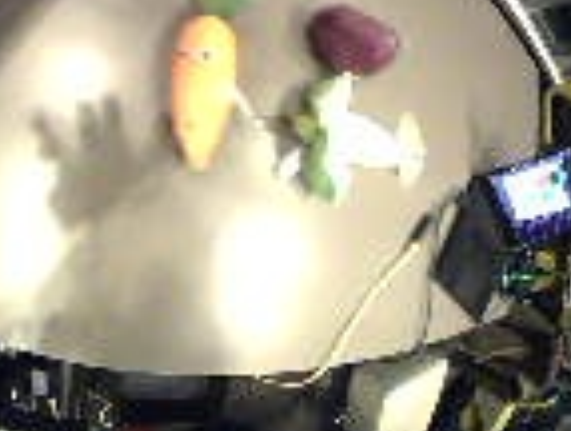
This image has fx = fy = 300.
<question>Who is nearer to the camera, point <389, 281> or point <161, 109>?</question>
<answer>Point <161, 109></answer>
<question>Using depth, how far is point <505, 93> from point <373, 85>? Answer in inches.</question>
<answer>22.8 inches</answer>
<question>How far into the scene is point <469, 273>, counting from the camera? Answer in inches.</question>
<answer>25.9 inches</answer>
